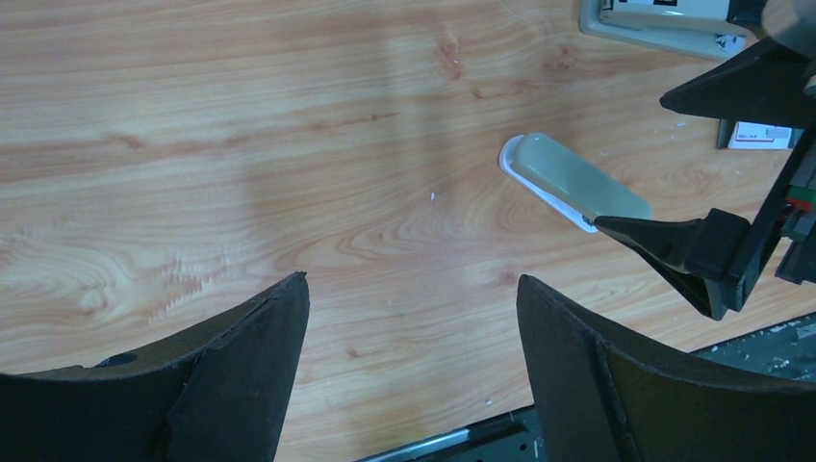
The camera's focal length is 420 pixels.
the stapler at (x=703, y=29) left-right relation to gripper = right
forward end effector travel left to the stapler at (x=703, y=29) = 8.8 in
